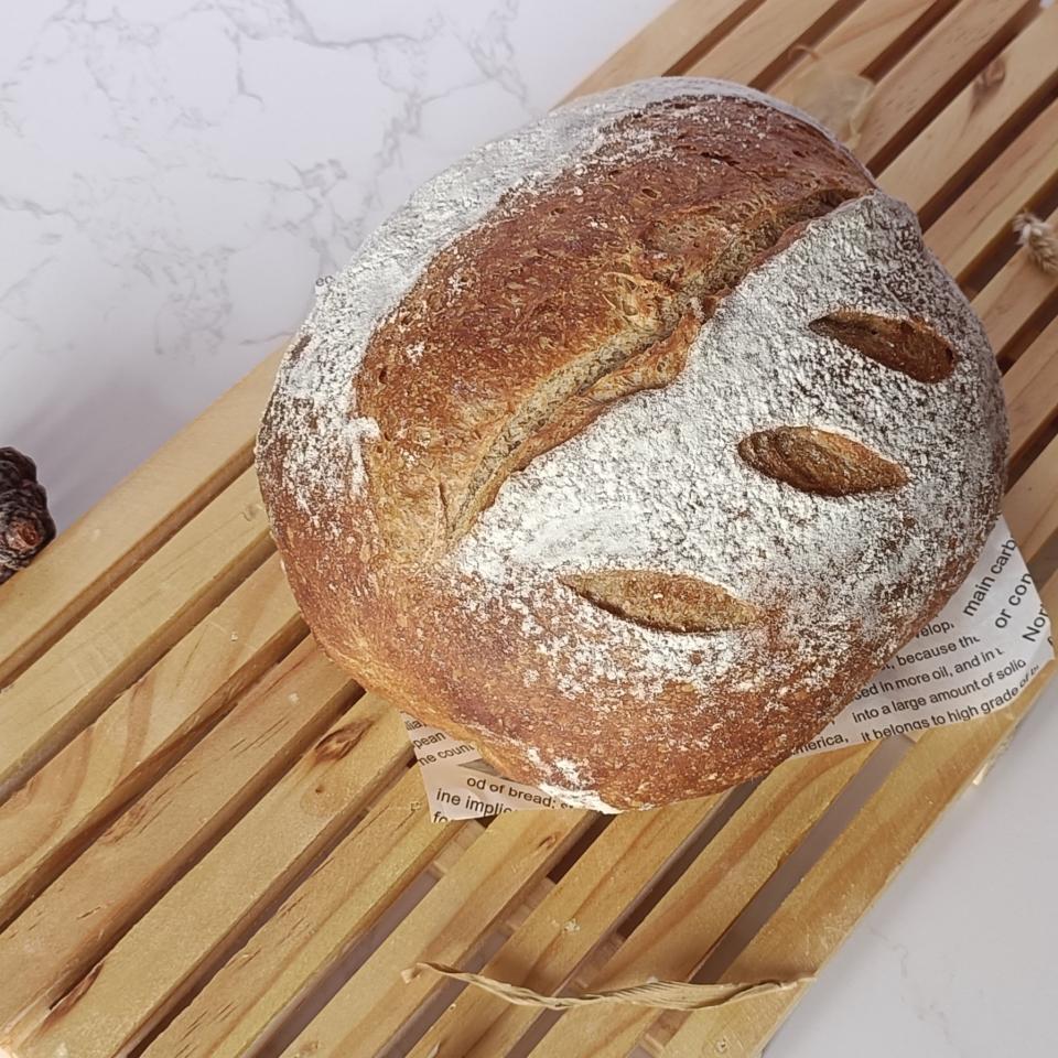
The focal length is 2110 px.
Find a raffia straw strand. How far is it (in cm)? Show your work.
Location: (619, 995)
Opposite edges: (405, 982), (814, 979)
Size in the image = sqrt((814 - 405)^2 + (982 - 979)^2) = 409 px
Real size ≈ 11.4 cm
Depth = focal length * real size / size in the image = 2110 * 11.4 / 409 = 58.8 cm
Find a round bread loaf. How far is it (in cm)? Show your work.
Location: (633, 442)
Opposite edges: (319, 640), (930, 260)
Size in the image = sqrt((930 - 319)^2 + (640 - 260)^2) = 720 px
Real size ≈ 19.1 cm
Depth = focal length * real size / size in the image = 2110 * 19.1 / 720 = 56.0 cm
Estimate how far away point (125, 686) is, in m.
0.646
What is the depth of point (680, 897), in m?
0.609
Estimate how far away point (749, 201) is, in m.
0.572
